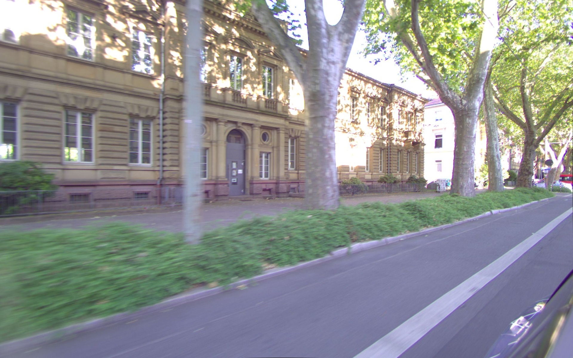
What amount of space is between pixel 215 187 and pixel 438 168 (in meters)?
40.6

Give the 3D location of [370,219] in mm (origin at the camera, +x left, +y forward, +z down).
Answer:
(-2109, 7123, 1012)

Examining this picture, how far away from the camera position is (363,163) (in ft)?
88.5

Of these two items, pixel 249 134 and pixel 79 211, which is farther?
pixel 249 134

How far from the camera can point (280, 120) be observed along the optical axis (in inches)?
750

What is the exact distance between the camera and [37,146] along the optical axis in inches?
461

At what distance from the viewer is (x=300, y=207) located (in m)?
7.47

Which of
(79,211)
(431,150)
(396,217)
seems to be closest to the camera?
(396,217)

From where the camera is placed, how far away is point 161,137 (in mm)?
14762

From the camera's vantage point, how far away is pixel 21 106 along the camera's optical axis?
1144 centimetres

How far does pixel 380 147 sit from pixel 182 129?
20210mm

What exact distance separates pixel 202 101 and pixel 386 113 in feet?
92.7

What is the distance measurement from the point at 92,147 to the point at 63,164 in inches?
53.4

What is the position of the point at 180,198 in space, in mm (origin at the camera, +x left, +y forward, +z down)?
(4237, 12277, 913)

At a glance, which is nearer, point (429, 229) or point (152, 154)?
point (429, 229)

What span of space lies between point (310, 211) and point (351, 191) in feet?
53.9

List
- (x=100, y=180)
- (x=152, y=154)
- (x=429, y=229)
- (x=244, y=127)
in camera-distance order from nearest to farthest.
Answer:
(x=429, y=229)
(x=100, y=180)
(x=152, y=154)
(x=244, y=127)

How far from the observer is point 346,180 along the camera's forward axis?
22.0 m

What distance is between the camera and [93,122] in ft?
43.5

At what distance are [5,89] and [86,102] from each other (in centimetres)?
254

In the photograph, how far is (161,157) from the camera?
581 inches

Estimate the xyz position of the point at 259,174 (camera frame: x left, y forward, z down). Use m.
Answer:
(1.44, 18.36, -0.08)

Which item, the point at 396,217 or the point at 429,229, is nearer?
the point at 396,217
